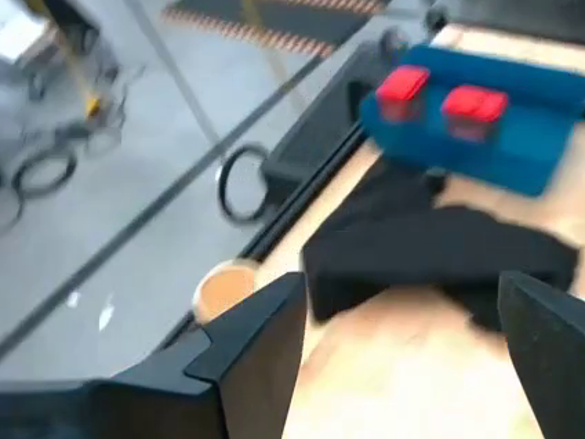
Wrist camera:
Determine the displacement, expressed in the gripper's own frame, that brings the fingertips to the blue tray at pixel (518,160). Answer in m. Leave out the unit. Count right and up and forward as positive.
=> [0.171, -0.054, 0.402]
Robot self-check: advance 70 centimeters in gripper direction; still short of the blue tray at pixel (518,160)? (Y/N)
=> N
